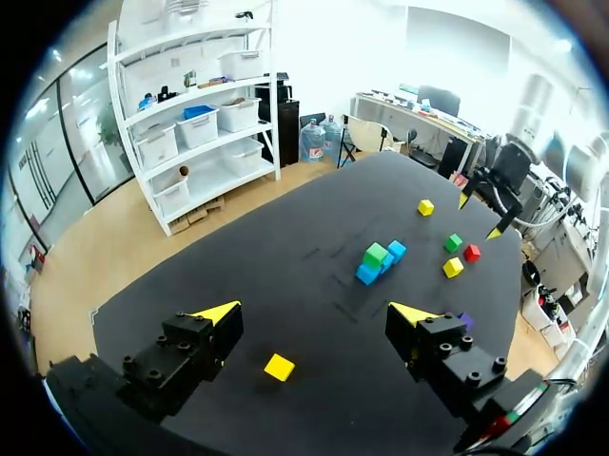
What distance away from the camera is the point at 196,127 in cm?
102.3

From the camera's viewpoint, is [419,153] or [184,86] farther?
[419,153]

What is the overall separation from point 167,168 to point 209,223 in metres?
0.556

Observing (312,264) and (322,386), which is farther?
(312,264)

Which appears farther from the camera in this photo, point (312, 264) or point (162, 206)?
point (162, 206)

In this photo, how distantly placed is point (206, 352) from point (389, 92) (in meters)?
3.372

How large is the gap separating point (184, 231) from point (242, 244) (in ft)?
4.277

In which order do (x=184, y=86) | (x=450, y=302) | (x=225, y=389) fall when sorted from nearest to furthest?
(x=225, y=389) → (x=450, y=302) → (x=184, y=86)

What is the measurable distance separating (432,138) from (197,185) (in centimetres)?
296.5

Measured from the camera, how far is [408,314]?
3.29 inches

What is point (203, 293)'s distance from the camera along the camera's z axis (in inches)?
12.16

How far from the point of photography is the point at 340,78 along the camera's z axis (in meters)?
1.954

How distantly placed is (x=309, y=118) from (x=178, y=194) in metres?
1.638

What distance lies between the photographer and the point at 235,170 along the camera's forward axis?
154.9 centimetres

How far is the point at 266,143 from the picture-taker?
1.720 metres

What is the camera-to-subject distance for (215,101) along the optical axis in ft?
4.268

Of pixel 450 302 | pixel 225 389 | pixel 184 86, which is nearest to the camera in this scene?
pixel 225 389

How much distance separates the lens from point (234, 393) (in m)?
0.201

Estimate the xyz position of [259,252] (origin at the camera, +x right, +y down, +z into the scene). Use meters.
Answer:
(-0.106, 0.039, 0.381)

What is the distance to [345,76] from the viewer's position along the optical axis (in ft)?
6.487

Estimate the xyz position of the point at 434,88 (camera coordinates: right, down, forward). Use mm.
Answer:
(1509, -1799, 1678)

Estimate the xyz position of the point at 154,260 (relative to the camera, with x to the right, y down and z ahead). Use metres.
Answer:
(-1.187, 0.213, 1.139)

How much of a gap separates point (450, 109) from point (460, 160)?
68.5 centimetres
